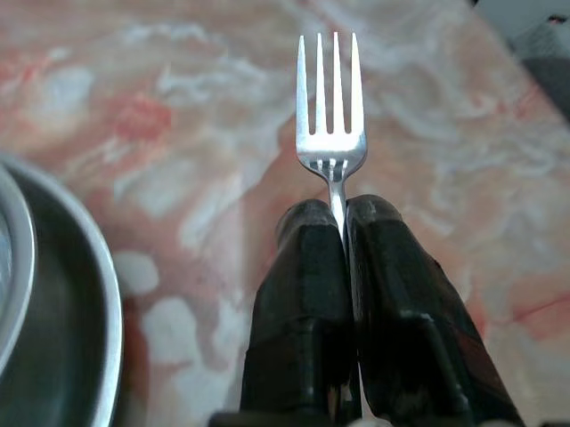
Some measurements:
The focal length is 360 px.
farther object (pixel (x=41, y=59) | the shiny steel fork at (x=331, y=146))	Pixel (x=41, y=59).
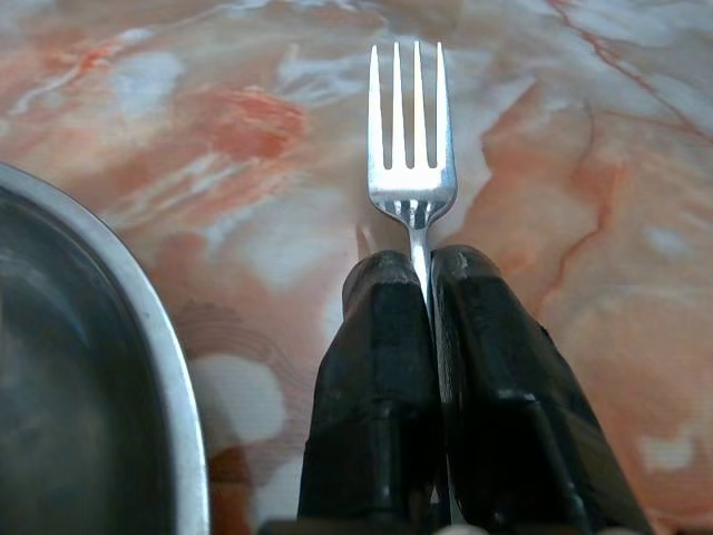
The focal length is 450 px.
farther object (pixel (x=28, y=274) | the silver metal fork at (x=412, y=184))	The silver metal fork at (x=412, y=184).
